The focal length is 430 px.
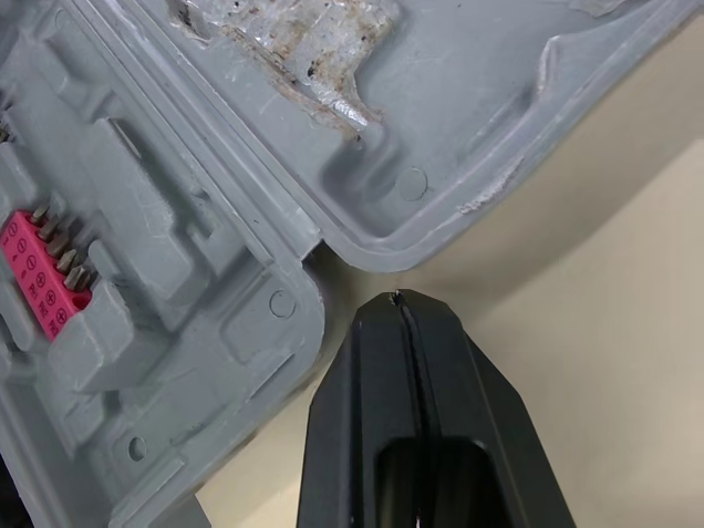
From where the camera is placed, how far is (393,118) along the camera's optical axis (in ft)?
0.338

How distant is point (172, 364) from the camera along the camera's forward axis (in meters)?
0.127

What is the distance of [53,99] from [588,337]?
0.187 meters

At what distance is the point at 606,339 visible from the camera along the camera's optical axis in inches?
3.60

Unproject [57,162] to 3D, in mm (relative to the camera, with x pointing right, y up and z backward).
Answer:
(-104, 36, -153)

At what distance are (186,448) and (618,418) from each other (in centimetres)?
9.8

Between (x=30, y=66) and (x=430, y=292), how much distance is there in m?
0.175

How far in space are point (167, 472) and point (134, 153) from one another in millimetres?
88

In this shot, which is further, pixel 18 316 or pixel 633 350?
pixel 18 316

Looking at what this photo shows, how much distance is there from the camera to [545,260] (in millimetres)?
97

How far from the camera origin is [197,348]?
123 millimetres

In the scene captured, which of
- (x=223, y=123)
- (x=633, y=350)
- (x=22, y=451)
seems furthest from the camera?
(x=22, y=451)

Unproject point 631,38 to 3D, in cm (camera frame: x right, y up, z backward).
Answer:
(4.9, 3.9, -7.5)

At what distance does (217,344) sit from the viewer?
4.73 inches

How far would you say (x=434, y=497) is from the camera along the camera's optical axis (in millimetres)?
62

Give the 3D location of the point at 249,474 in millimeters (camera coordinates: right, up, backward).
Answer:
(-29, -60, -124)

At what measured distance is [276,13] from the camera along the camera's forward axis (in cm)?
12.0

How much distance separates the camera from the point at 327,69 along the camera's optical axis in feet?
0.367

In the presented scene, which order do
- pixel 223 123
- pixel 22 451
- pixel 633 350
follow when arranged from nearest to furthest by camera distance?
1. pixel 633 350
2. pixel 223 123
3. pixel 22 451

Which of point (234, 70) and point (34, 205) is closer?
point (234, 70)

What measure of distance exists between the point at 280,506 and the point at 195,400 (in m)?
0.038

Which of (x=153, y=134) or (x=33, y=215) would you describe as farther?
(x=33, y=215)

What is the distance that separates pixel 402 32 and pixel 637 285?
0.078m
